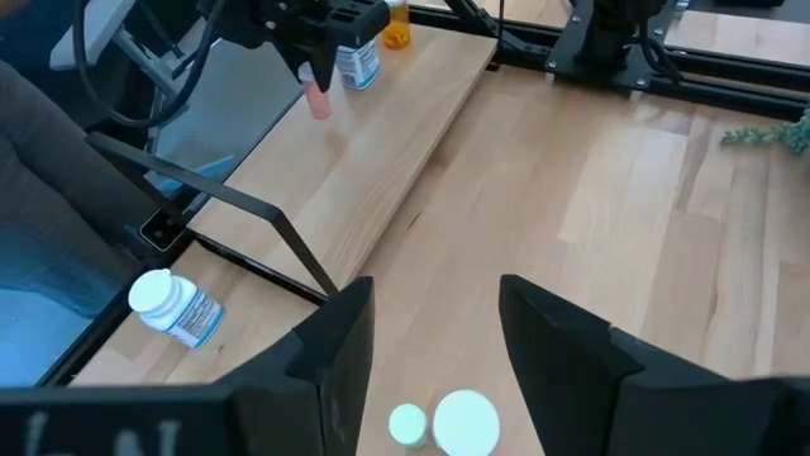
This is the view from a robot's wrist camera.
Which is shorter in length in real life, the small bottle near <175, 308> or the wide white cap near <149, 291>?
wide white cap
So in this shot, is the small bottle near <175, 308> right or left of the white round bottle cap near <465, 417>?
left
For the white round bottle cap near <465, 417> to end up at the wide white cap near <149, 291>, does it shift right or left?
left
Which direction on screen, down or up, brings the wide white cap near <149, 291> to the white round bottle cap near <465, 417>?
down
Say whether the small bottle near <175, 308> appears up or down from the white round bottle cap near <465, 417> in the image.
up
